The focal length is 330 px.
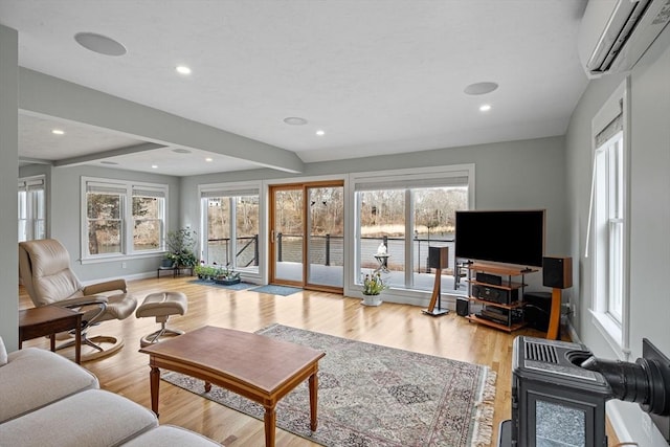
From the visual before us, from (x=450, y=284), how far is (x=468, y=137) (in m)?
2.13

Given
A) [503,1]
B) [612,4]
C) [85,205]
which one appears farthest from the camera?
[85,205]

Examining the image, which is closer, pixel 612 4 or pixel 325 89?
pixel 612 4

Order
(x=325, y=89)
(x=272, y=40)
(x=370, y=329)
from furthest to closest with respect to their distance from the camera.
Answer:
(x=370, y=329), (x=325, y=89), (x=272, y=40)

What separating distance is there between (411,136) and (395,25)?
2.72m

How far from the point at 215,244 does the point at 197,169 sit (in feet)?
5.71

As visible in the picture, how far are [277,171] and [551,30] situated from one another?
197 inches

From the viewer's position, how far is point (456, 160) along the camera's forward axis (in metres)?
4.70

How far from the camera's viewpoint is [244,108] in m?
3.41

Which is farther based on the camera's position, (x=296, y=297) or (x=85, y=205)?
(x=85, y=205)

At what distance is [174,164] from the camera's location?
6.29m

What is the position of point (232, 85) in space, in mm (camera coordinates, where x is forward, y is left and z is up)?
(2811, 872, 1181)

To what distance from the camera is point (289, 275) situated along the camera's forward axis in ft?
21.3

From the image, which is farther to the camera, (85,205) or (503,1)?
(85,205)

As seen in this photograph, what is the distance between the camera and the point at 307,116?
12.1 feet

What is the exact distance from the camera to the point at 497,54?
2275 millimetres

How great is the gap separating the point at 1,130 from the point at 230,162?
409cm

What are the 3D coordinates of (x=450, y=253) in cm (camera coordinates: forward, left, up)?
(482, -170, -44)

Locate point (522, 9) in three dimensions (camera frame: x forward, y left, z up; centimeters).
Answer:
(177, -101, 115)

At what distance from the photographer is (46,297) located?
324 cm

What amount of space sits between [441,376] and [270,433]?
1.60 metres

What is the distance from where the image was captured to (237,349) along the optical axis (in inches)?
85.7

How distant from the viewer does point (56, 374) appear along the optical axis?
1685 mm
